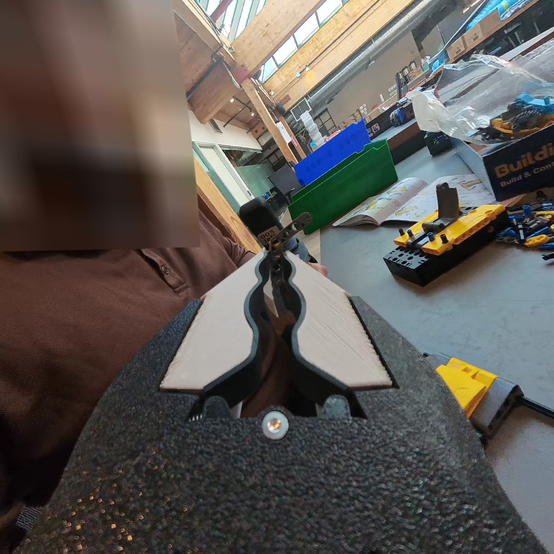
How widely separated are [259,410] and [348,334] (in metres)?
0.27

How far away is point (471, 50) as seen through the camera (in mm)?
2325

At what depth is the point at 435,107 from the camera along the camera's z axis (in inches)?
13.72

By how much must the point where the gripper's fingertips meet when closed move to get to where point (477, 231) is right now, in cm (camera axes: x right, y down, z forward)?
(19.8, -3.1, 7.6)

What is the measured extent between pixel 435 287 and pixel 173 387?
0.819 feet

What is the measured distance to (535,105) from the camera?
12.00 inches

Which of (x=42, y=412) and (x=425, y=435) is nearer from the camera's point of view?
(x=425, y=435)

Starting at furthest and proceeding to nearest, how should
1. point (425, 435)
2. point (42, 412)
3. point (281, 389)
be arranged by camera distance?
point (281, 389), point (42, 412), point (425, 435)

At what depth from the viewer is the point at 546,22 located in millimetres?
2211

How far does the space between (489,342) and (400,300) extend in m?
0.09

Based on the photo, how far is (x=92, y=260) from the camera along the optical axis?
26.2 cm

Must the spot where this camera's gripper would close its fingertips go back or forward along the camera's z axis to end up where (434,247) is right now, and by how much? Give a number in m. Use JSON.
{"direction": "forward", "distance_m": 0.074}

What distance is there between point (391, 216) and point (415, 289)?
0.669 feet

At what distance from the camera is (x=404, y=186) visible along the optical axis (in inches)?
17.63

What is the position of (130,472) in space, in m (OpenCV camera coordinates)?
(-0.028, 0.037, 0.044)

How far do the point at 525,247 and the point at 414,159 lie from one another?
1.882 ft

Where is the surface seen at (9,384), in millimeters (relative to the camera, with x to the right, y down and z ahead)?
(-212, 85, 185)

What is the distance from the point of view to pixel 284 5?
3.82m

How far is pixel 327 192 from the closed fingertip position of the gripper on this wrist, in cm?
51.3

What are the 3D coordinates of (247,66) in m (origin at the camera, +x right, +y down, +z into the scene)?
(-0.535, -3.850, 4.246)

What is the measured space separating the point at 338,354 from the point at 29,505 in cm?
30.5

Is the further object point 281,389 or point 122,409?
point 281,389

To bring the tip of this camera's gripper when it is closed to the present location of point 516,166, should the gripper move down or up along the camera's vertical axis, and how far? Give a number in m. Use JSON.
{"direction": "up", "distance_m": 0.105}

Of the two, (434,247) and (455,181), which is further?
(455,181)

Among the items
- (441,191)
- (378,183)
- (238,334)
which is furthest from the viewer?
(378,183)

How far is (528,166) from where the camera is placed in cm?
24.6

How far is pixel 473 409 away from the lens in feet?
0.41
